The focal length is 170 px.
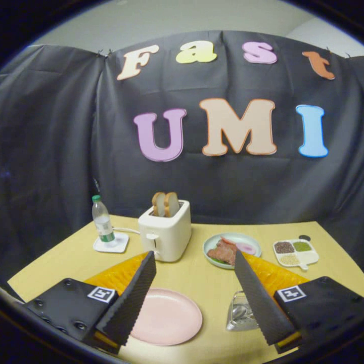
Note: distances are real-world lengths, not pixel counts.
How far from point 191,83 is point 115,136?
503 mm

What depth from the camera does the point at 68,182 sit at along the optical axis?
31.87 inches

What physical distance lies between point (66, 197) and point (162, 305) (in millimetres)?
863

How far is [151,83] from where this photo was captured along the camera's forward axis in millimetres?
703

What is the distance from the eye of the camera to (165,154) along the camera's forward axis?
0.788 metres

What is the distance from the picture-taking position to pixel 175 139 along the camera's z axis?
75.1 centimetres

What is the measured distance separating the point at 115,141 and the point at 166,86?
16.75 inches

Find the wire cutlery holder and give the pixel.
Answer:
[238,313]

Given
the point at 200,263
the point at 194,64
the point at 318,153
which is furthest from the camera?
the point at 194,64

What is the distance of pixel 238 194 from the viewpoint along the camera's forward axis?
736 millimetres

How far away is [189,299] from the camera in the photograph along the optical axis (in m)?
0.291

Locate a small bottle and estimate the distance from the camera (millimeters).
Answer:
[102, 219], 534 millimeters

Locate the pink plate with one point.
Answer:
(166,317)

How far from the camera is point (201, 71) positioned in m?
0.622

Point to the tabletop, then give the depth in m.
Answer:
[197,278], 0.402 m

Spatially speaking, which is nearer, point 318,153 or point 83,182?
point 318,153

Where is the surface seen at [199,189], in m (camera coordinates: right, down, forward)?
(0.082, 0.040, 0.784)

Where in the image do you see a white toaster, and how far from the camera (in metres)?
(165, 235), 0.454 metres

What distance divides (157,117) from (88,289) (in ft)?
2.651

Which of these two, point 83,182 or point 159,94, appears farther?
point 83,182

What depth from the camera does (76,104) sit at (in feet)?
2.385

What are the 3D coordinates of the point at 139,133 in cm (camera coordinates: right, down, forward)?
(-22.2, -28.5, 79.4)
